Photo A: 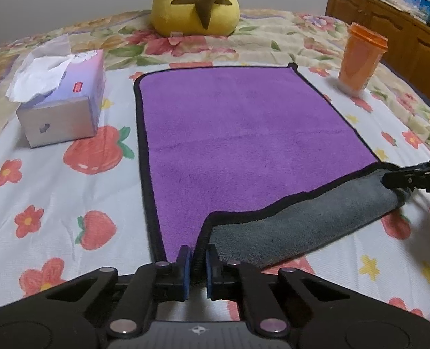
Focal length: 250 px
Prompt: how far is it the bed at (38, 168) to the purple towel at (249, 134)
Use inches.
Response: ~9.6 in

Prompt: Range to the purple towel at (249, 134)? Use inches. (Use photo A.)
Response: ~11.4 in

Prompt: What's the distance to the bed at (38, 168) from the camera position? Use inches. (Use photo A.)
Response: ~9.0 in

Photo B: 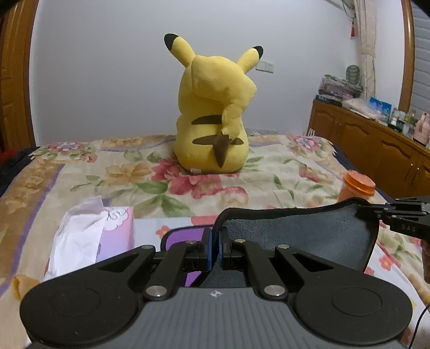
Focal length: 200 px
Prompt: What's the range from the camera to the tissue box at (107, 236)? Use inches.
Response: ~9.5 in

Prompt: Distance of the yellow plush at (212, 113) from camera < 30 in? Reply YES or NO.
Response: YES

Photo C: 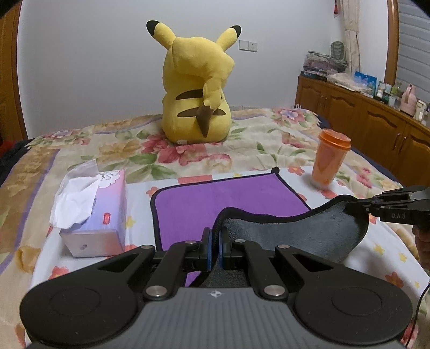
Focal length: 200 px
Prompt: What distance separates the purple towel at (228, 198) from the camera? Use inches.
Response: ~15.2 in

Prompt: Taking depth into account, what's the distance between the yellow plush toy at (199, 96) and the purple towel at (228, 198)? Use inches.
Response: ~13.9 in

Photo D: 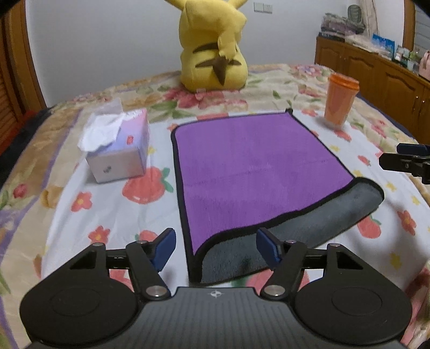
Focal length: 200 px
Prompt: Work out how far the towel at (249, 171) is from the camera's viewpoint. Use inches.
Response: ~12.1 in

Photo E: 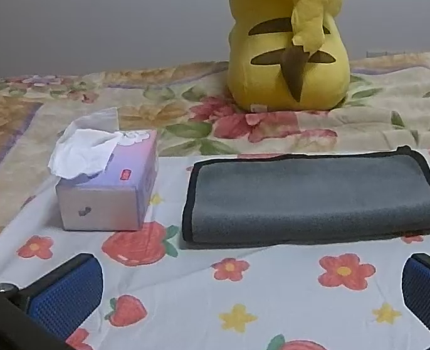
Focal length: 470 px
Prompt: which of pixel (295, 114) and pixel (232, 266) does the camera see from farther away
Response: Pixel (295, 114)

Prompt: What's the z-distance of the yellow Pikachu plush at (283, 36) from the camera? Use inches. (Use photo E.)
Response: ~31.9 in

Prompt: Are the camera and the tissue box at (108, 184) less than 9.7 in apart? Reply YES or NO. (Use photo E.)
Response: NO

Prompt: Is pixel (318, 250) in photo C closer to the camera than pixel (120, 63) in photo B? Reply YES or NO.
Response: YES

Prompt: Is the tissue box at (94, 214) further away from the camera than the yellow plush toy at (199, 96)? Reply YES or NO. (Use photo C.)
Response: NO

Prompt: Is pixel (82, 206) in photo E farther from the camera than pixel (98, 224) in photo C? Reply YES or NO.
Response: YES

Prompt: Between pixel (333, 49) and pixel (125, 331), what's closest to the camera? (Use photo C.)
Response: Pixel (125, 331)

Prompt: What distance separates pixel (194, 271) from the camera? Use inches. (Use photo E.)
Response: ~17.2 in

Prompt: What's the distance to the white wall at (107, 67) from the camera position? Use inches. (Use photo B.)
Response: ~43.6 in

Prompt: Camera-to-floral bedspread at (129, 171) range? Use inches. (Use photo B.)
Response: ~22.6 in

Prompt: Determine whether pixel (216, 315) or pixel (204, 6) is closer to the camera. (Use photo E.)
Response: Pixel (216, 315)

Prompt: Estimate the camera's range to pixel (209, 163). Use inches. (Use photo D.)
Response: ~12.7 in

